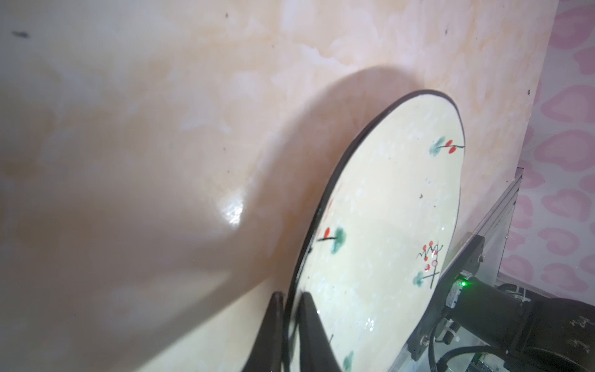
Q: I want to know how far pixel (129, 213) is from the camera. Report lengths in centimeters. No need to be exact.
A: 7 centimeters, roughly.
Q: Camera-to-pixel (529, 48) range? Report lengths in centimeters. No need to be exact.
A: I'd say 26 centimeters.
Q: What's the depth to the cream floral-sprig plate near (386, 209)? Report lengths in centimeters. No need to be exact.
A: The cream floral-sprig plate near (386, 209) sits about 14 centimeters away.
